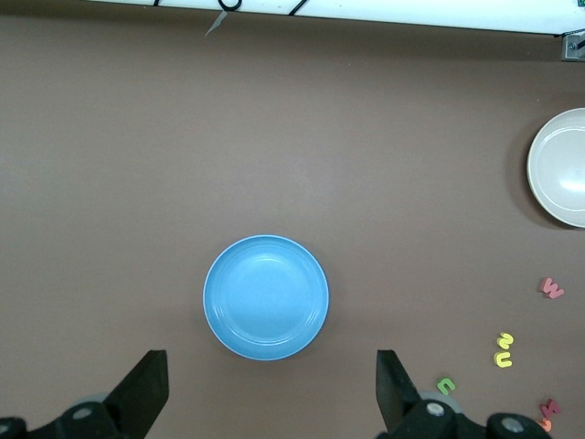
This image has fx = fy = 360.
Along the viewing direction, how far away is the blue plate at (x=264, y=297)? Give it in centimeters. 57.5 centimeters from the camera.
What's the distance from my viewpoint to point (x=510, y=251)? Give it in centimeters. Approximately 58.7 centimeters.
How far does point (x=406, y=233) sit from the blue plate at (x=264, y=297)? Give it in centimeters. About 25.6 centimeters.
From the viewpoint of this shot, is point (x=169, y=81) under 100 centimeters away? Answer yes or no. Yes.
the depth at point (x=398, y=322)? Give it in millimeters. Approximately 582 millimeters.
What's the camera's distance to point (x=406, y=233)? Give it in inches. It's roughly 23.1 inches from the lens.
